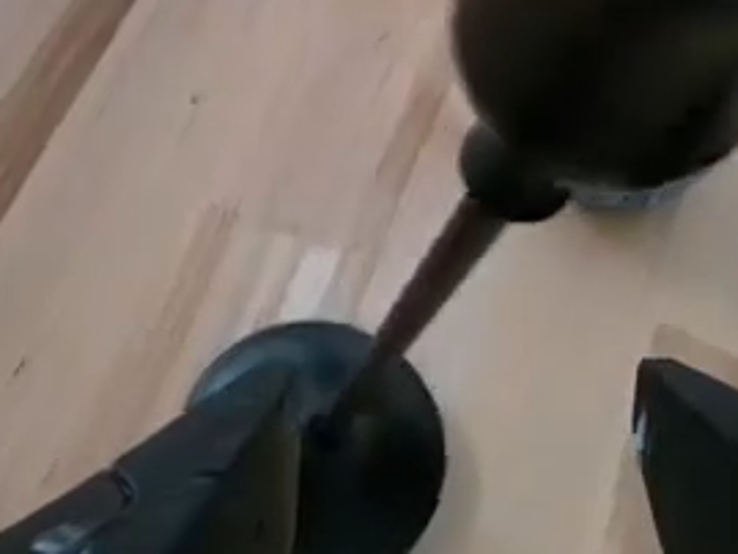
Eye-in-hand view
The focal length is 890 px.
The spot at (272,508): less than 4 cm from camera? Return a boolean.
false
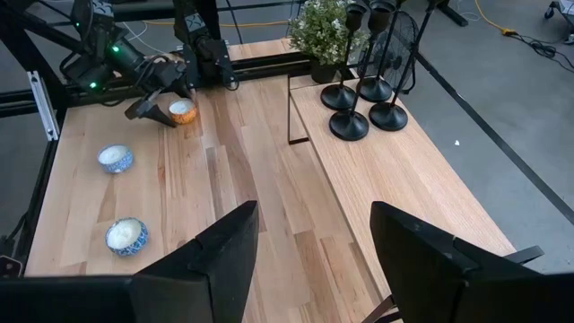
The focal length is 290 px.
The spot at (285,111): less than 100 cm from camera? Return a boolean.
true
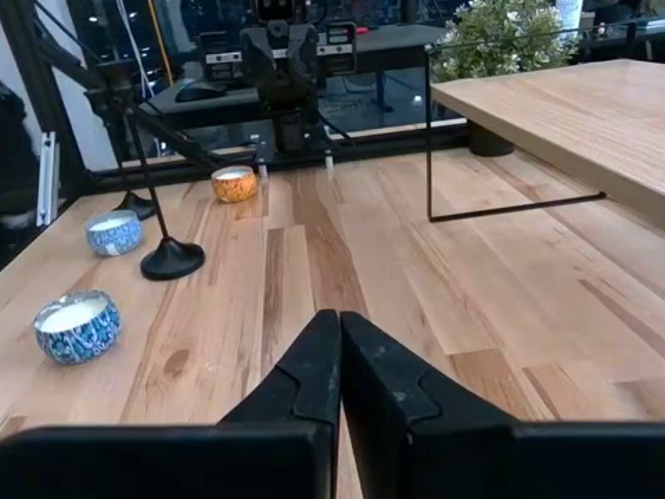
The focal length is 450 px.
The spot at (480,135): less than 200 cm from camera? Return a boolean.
true
